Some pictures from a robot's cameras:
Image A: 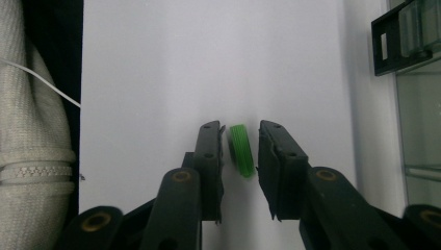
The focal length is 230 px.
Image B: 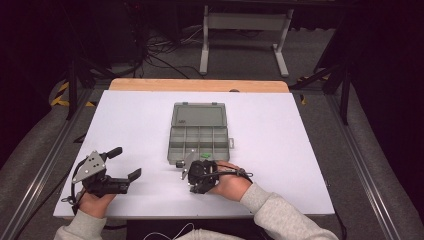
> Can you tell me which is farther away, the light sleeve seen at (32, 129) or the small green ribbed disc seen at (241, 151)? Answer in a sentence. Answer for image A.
Of the light sleeve seen at (32, 129) and the small green ribbed disc seen at (241, 151), the one sitting further away is the light sleeve.
